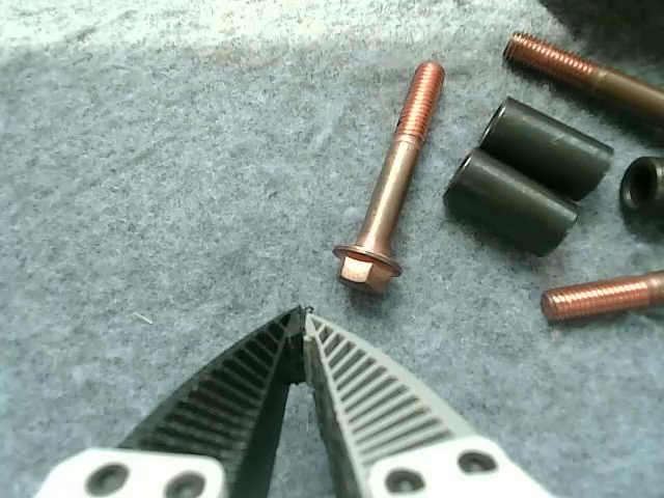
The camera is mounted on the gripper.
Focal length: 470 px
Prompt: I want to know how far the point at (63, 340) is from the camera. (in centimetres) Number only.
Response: 14.3

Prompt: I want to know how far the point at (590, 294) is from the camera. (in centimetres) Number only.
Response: 13.5

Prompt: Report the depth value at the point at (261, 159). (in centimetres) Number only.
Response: 15.1

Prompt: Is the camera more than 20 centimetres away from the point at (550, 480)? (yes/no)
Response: No.

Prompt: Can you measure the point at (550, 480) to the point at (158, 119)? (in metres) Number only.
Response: 0.162

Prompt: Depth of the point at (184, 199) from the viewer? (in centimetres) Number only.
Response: 14.9

